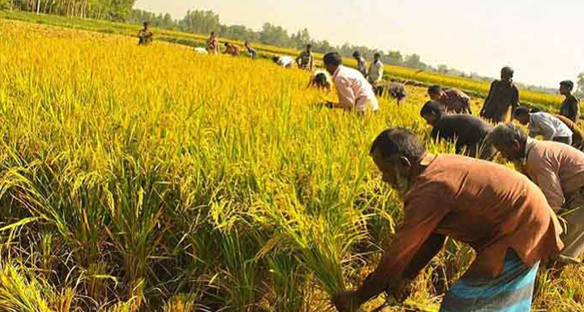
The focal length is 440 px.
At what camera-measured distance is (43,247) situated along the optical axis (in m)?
2.18

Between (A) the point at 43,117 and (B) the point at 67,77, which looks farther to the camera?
(B) the point at 67,77

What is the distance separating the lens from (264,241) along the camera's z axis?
209 centimetres

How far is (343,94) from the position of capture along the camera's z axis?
4.80 metres

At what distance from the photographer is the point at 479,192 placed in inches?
65.2

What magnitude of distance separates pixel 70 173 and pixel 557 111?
19666 mm

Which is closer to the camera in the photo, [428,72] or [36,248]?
[36,248]

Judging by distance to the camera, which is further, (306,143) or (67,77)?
(67,77)

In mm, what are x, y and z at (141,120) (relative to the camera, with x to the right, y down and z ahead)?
(-988, -235, 2877)

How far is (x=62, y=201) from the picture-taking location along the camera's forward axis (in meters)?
2.25

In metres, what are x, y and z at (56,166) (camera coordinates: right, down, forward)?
(-1.33, 0.06, 2.47)

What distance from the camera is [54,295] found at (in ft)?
6.56

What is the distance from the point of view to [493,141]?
111 inches

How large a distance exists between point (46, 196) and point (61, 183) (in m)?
0.21

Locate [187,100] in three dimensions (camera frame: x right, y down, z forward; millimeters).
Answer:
(-941, -499, 3928)

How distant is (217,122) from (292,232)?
151cm

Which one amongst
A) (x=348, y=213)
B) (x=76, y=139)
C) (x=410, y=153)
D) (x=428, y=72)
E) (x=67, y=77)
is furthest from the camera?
(x=428, y=72)

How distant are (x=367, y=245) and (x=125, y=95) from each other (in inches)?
98.1

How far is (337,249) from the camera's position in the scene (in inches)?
78.4

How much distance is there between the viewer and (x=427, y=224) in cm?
157

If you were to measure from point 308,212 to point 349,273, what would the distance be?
487 mm

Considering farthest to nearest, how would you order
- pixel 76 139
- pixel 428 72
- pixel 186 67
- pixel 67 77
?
1. pixel 428 72
2. pixel 186 67
3. pixel 67 77
4. pixel 76 139

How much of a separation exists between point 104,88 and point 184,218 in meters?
2.40
